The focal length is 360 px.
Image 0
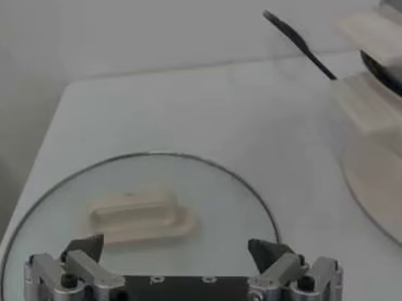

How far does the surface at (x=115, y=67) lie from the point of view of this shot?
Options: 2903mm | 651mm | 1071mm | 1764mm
651mm
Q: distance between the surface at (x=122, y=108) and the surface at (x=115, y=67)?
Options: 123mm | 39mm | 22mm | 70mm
123mm
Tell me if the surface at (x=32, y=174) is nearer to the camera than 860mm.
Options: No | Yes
Yes
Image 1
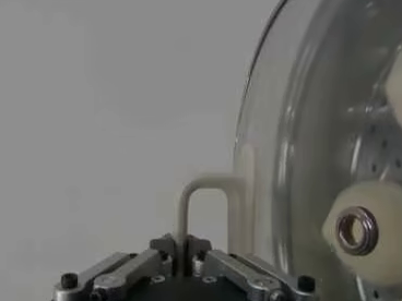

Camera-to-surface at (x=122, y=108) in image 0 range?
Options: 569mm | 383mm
569mm
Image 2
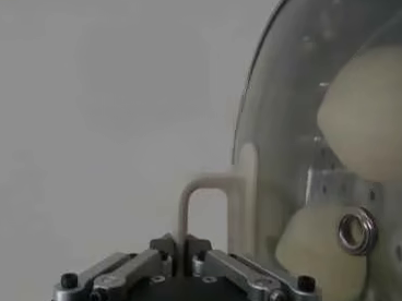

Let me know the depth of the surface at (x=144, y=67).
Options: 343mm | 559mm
559mm
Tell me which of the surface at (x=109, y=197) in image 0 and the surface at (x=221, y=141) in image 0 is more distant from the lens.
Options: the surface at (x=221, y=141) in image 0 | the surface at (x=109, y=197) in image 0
the surface at (x=221, y=141) in image 0
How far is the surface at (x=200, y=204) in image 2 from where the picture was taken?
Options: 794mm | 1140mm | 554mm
554mm
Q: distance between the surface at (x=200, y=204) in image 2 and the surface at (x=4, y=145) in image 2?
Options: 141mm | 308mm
308mm
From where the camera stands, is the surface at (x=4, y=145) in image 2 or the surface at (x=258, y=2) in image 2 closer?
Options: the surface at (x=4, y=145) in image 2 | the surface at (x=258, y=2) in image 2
the surface at (x=4, y=145) in image 2
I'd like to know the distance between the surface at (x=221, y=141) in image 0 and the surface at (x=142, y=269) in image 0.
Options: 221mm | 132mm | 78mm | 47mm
221mm
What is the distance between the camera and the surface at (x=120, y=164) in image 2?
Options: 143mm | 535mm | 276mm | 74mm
535mm
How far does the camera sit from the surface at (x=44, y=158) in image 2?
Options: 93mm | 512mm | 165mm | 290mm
512mm
